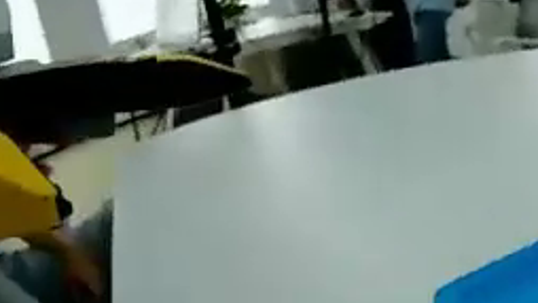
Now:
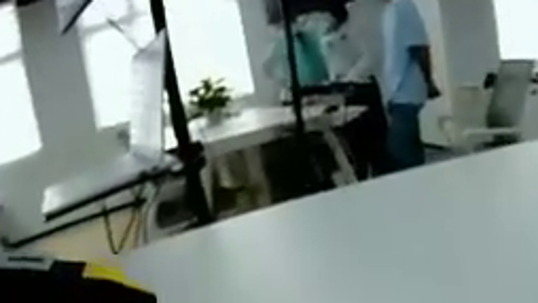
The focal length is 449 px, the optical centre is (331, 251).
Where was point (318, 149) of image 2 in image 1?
[343, 55]
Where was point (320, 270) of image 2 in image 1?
[378, 140]
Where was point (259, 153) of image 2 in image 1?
[281, 58]
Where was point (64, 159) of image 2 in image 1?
hidden
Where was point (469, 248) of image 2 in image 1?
[531, 126]
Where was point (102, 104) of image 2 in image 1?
[112, 21]
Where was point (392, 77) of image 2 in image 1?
out of view
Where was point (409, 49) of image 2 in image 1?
out of view
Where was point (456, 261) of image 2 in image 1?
[521, 135]
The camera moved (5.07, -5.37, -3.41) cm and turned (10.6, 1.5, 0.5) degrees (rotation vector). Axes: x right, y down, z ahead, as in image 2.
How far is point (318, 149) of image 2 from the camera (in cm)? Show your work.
Match in image 1: (343, 55)
Lens distortion: too large to triangulate
Depth: about 244.0 cm
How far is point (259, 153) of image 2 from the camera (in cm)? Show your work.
Match in image 1: (281, 58)
Lens distortion: too large to triangulate
Depth: about 286.0 cm
